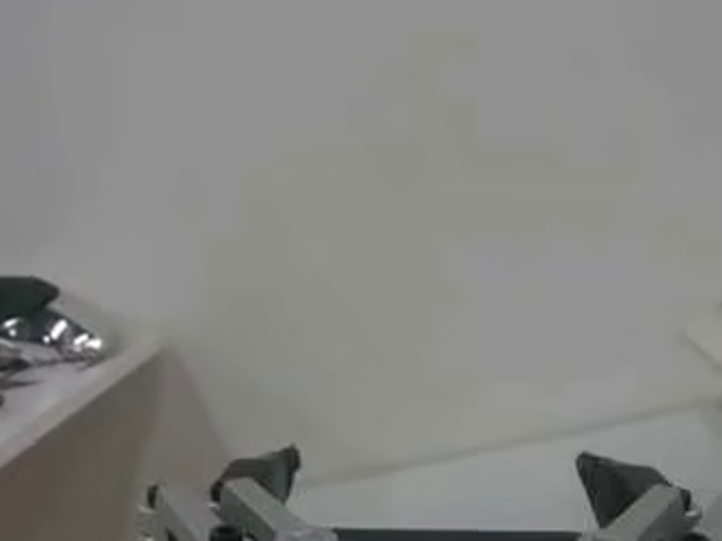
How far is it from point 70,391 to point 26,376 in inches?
3.89

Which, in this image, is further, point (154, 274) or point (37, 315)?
point (154, 274)

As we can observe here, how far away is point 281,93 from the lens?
70.7cm

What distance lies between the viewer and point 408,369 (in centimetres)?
73.8

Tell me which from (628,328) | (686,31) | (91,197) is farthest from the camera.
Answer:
(91,197)

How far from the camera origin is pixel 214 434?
783mm

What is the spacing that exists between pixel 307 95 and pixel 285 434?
1.164ft

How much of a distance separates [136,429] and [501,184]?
1.560 ft

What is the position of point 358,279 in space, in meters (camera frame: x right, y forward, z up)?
(-0.001, 0.728, -0.009)

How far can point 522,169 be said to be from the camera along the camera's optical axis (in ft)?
2.25

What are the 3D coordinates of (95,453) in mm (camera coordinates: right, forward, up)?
(-294, 808, -205)

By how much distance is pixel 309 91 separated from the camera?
0.70 metres

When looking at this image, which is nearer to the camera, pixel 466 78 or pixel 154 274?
pixel 466 78

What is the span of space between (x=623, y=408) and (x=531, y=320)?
0.14 meters

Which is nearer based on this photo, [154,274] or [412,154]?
[412,154]

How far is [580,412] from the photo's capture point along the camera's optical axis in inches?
28.35

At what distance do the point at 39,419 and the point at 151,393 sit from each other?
8.95 inches

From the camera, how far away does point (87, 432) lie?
80.3 cm

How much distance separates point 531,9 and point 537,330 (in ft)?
1.02

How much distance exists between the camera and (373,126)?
2.294 ft

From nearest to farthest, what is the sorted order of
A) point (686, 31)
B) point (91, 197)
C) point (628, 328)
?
point (686, 31) < point (628, 328) < point (91, 197)

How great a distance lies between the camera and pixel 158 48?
0.72 m

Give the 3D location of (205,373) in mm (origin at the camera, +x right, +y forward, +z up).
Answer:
(-164, 771, -111)
